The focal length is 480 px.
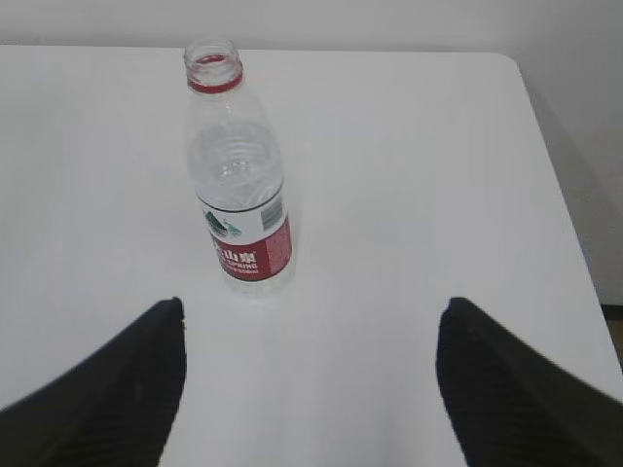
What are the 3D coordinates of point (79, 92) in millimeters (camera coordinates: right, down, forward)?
(-294, -155, 604)

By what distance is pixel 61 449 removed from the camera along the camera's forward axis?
2.52 inches

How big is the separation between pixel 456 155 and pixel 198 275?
299 millimetres

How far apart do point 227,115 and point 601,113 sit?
0.65 metres

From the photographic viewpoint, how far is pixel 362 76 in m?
0.61

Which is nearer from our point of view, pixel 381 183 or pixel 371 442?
pixel 371 442

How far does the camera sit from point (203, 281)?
16.99 inches

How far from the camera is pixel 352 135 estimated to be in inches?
21.40

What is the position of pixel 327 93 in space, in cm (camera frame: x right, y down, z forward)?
(1.7, -15.2, 59.1)

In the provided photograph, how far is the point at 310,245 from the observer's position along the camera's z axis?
0.45 m

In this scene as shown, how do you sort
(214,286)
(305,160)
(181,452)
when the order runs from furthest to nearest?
(305,160), (214,286), (181,452)

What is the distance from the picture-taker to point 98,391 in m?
0.08

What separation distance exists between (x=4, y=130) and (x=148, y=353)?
23.18 inches

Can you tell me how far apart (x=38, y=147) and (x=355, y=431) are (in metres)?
0.46

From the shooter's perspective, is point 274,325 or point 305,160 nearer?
point 274,325

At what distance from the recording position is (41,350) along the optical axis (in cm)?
39.4

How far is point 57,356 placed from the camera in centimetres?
39.0

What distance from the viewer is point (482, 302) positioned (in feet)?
1.34

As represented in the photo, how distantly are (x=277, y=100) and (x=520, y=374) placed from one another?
0.54 meters

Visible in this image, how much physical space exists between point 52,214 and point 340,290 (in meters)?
0.30

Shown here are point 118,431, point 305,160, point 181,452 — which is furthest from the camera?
point 305,160

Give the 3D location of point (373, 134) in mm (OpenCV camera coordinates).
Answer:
(68, -93, 544)

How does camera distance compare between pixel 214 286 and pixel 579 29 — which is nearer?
pixel 214 286
